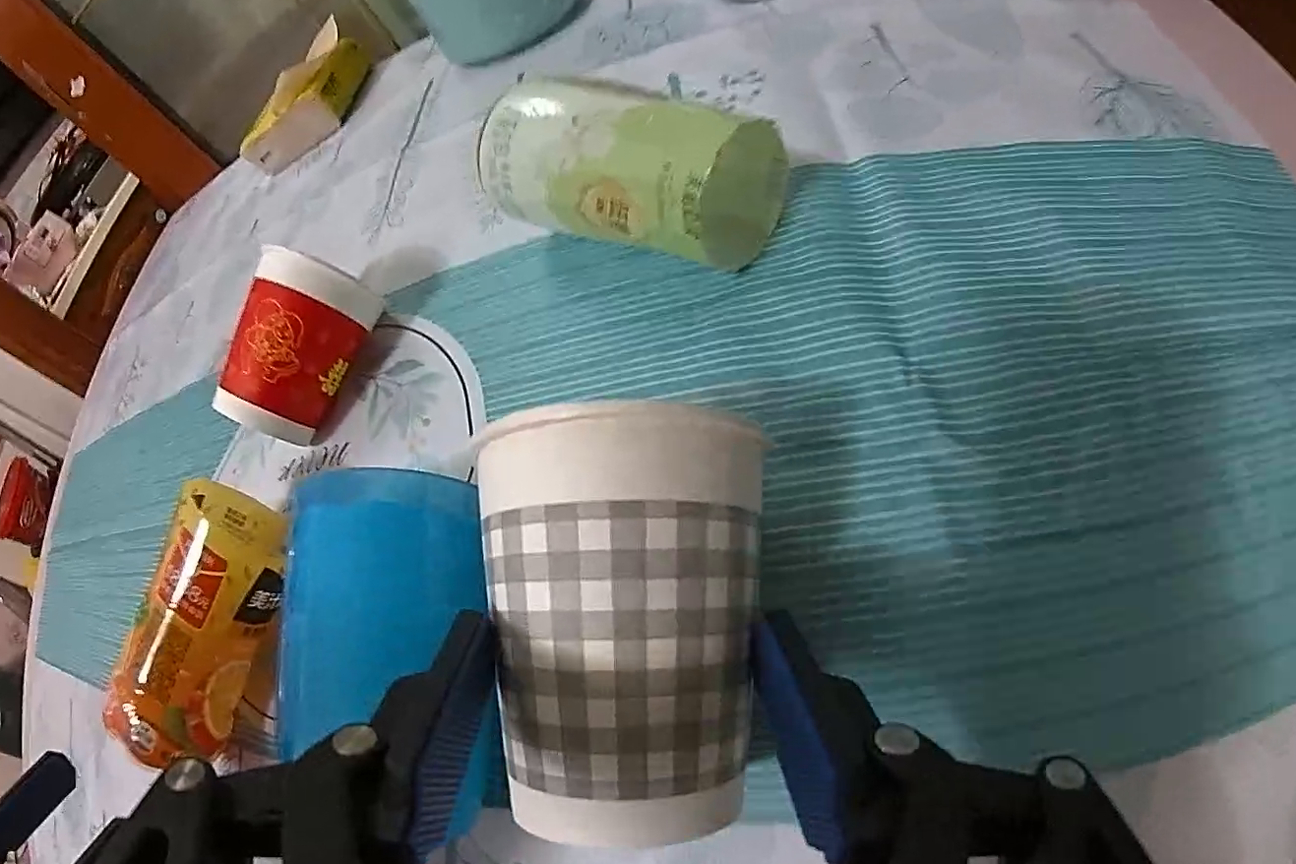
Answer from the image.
> Find the distance between the yellow tissue box and the camera. Use mm. Digits only.
391
> 20 millimetres of clearance, enough for the grey checked paper cup at pixel (618, 510)? Yes or no?
no
> Give the depth of the grey checked paper cup at pixel (618, 510) relative to the camera. Use mm. Digits only.
104
> The blue cup at pixel (383, 545) is how far from the camera (mm)? Digits only.
148
